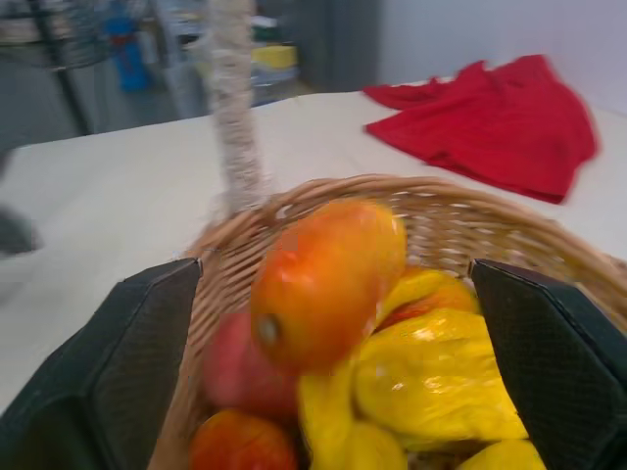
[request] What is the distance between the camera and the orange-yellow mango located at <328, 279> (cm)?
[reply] Estimated at 11.3 cm.
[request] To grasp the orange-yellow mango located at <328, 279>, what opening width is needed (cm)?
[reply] About 4.1 cm, judging by the image.
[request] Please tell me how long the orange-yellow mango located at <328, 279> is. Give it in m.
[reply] It comes to about 0.063 m.
